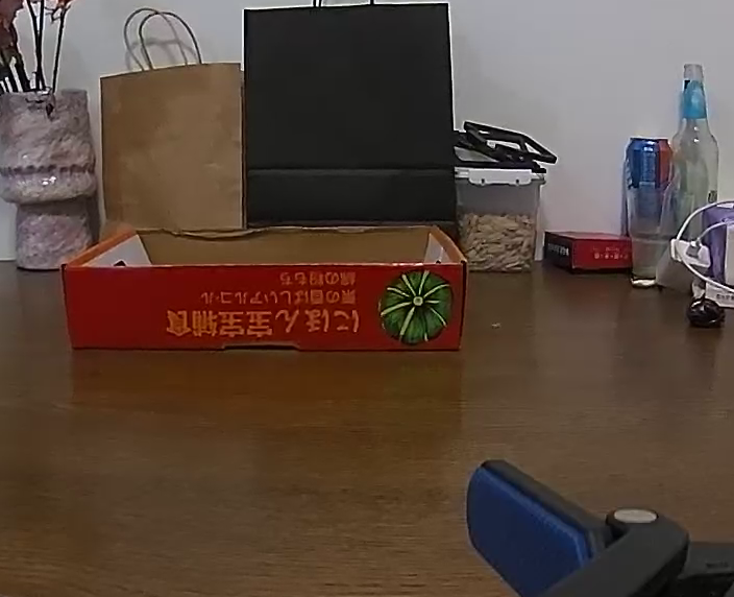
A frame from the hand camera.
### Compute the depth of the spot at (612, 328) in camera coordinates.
69 centimeters

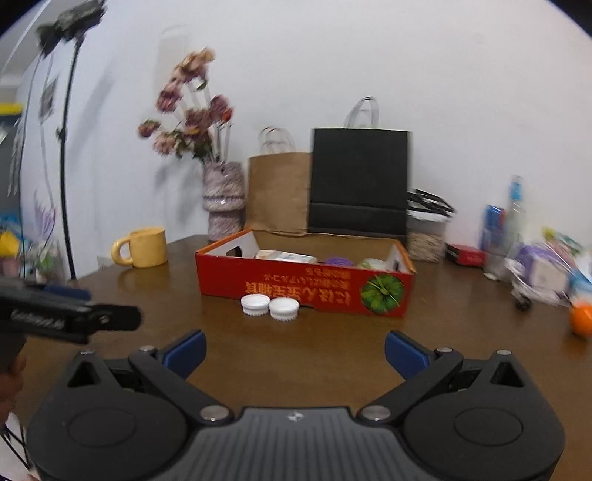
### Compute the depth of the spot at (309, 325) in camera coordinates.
36 centimeters

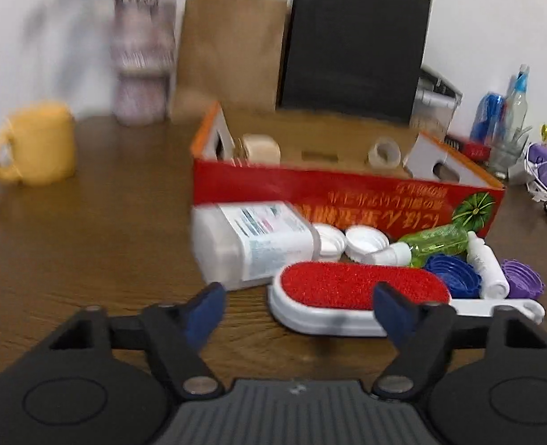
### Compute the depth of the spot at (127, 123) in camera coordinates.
57 centimeters

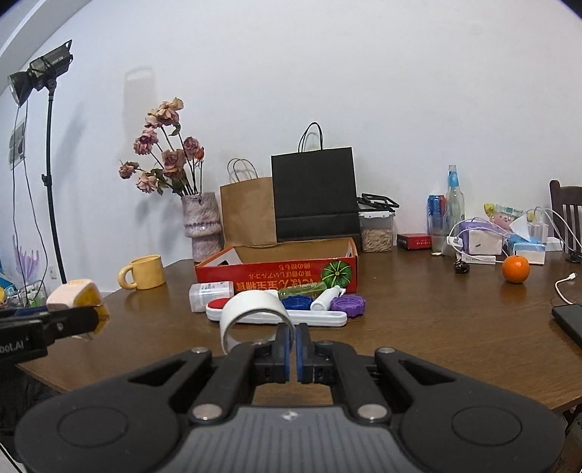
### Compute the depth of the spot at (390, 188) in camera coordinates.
89 centimeters

